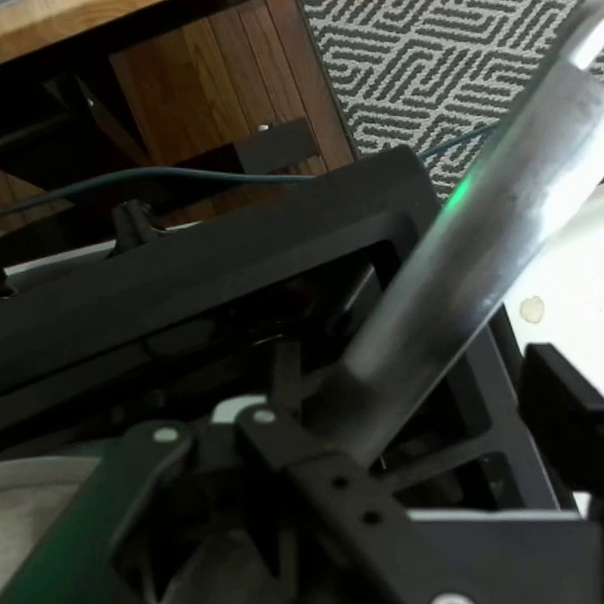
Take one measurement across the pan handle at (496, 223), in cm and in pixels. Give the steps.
Actual size ≈ 2.3 cm
Opposite edges: (453, 194), (537, 251)
Apparent size = √((537 − 453)² + (251 − 194)²) = 102 px
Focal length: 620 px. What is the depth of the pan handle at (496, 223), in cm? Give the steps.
Distance from the camera = focal length × actual size ÷ apparent size = 620 × 2.3 ÷ 102 = 14.0 cm
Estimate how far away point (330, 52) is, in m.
1.264
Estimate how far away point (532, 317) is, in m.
0.297
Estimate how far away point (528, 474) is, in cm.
26.6
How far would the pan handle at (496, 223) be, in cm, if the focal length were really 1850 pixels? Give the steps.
Distance from the camera = focal length × actual size ÷ apparent size = 1850 × 2.3 ÷ 102 = 41.7 cm
